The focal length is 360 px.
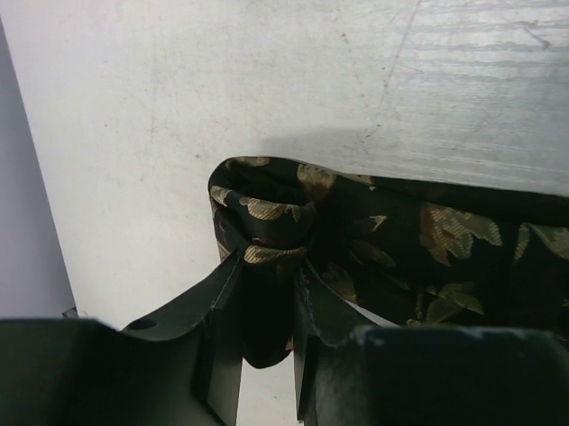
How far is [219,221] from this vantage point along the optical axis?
0.488 ft

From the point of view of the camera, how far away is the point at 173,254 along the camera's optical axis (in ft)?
0.876

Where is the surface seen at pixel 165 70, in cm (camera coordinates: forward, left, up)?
(21.2, 7.1, 8.5)

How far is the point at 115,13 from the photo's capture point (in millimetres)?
227

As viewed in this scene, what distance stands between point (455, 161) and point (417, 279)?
46mm

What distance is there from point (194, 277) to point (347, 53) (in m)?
0.185

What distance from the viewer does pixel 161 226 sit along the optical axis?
0.872 ft

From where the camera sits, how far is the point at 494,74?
0.110 m

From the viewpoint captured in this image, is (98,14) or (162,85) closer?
(162,85)

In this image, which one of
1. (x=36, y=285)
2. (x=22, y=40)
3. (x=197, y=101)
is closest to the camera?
(x=197, y=101)

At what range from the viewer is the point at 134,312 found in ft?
1.146

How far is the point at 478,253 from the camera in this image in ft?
0.384

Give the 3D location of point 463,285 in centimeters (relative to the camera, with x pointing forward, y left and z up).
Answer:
(12.3, -6.3, -2.5)

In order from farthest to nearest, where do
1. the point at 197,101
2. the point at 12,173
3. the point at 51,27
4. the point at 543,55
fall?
1. the point at 12,173
2. the point at 51,27
3. the point at 197,101
4. the point at 543,55

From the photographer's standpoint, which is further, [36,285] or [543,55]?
[36,285]

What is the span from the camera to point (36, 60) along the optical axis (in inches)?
12.87

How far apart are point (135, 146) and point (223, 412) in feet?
0.696

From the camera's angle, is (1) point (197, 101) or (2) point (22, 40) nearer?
(1) point (197, 101)

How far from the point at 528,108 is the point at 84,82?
299mm

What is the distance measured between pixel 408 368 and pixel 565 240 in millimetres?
101

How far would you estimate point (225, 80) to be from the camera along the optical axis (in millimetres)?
182

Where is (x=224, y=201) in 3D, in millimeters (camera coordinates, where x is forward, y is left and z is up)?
(145, 25, 5)

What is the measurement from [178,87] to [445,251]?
169mm
